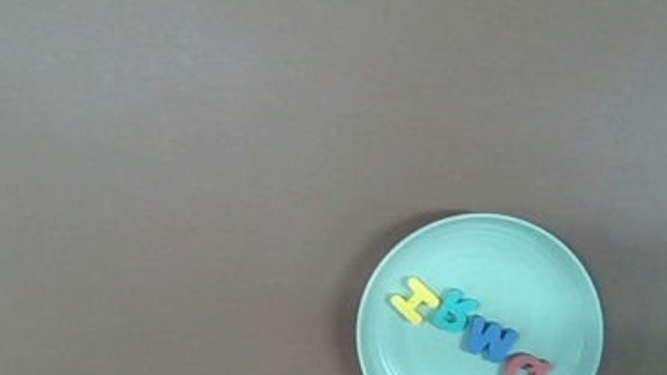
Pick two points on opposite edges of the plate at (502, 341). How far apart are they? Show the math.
True size ≈ 19.7 cm
Edge pixels: (357, 331), (602, 331)
Apparent size = 602 − 357 = 245 px
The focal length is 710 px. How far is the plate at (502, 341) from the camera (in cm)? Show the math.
Depth = focal length × true size / apparent size = 710 × 19.7 / 245 = 57.1 cm
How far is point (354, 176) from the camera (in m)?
0.594
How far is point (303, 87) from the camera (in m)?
0.592
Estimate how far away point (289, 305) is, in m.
0.605
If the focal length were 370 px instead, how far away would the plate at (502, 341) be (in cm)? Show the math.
Depth = focal length × true size / apparent size = 370 × 19.7 / 245 = 29.8 cm
